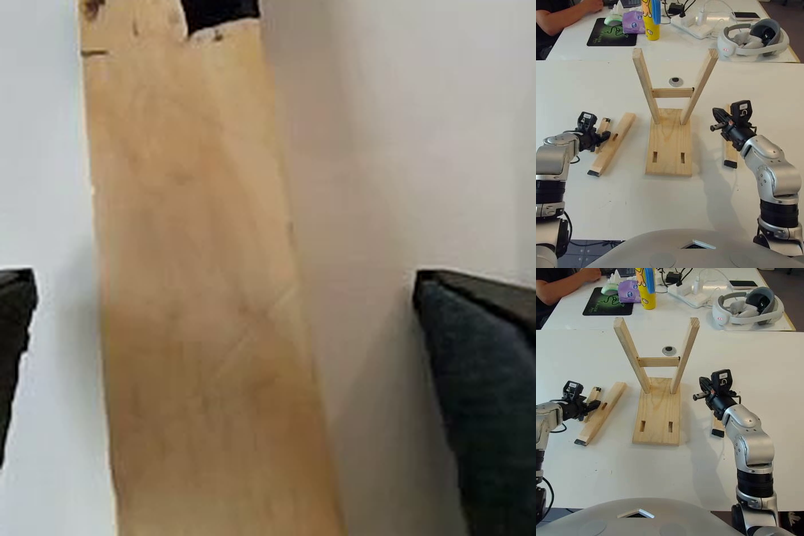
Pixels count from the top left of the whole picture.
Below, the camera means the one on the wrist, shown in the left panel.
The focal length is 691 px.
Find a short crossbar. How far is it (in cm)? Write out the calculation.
Pixel: (196, 333)
Endpoints: (105, 359), (304, 334)
Span in pixels = sqrt((304 - 105)^2 + (359 - 334)^2) = 201 px
Physical span: about 2.5 cm
Depth = focal length * physical span / span in pixels = 691 * 2.5 / 201 = 8.6 cm
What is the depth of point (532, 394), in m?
0.067
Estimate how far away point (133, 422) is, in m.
0.084
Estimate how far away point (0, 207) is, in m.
0.110
